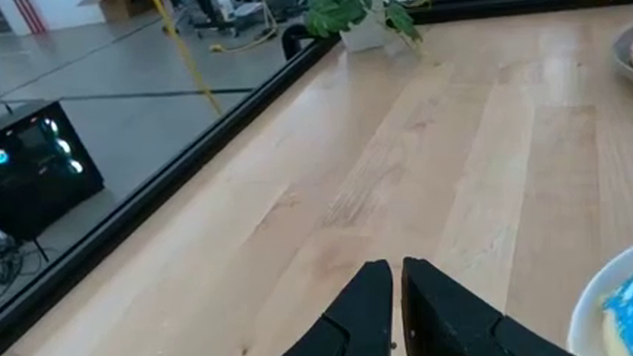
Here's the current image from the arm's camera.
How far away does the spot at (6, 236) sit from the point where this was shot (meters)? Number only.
2.178

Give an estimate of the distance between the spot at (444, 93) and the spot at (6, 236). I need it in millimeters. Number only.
2291

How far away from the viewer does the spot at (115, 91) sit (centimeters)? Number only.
379.4

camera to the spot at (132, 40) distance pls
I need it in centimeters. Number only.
515.6

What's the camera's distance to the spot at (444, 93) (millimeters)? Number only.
489

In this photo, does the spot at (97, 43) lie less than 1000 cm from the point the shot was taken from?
yes

